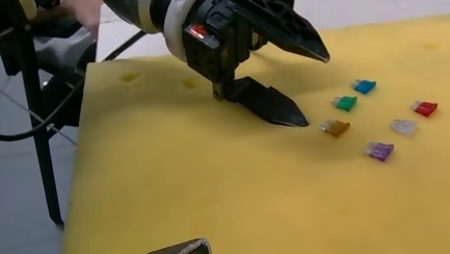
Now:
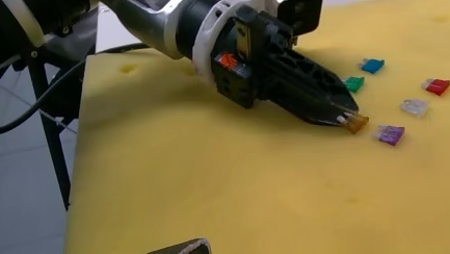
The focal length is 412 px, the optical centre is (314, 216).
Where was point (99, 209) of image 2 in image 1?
[96, 211]
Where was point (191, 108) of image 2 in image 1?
[190, 118]
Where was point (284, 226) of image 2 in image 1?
[277, 233]
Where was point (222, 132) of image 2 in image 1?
[220, 142]
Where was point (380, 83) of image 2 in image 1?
[372, 103]
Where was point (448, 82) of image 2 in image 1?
[435, 105]
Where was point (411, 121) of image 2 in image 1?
[400, 139]
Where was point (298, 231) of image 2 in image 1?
[291, 238]
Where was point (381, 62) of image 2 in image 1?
[373, 84]
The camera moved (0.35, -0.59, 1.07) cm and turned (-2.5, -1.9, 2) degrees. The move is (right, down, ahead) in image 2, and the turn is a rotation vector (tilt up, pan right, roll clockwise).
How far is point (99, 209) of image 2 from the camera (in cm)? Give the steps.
In image 1: (96, 211)
Lens distortion: small
Without the rotation = (96, 211) rotated by (2.5, 1.9, -2) degrees = (113, 200)
Disparity in x = 113 - 99 = 14 px
Pixels from centre = 113 - 314 = -201 px
Depth = (focal length * move right - pixels from centre * move ahead) / disparity = (412 * 0.35 - (-201) * 1.07) / 14 = (144.2 - (-215.07)) / 14 = 359.27 / 14 = 25.7 cm
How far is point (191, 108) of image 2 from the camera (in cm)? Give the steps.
In image 1: (190, 118)
Lens distortion: small
Without the rotation = (190, 118) rotated by (2.5, 1.9, -2) degrees = (200, 104)
Disparity in x = 200 - 191 = 9 px, too small to triangulate
Depth by eye ≈ 30.8 cm
